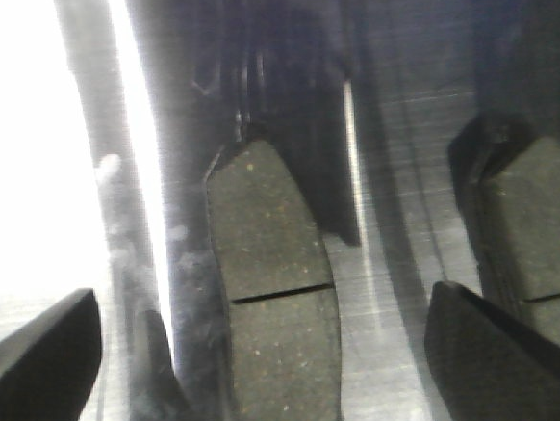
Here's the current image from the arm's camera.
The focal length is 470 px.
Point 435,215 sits fifteen centimetres from the camera.
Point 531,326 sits fifteen centimetres from the camera.
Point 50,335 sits nine centimetres from the camera.
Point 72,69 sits fifteen centimetres from the camera.
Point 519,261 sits fifteen centimetres from the camera.
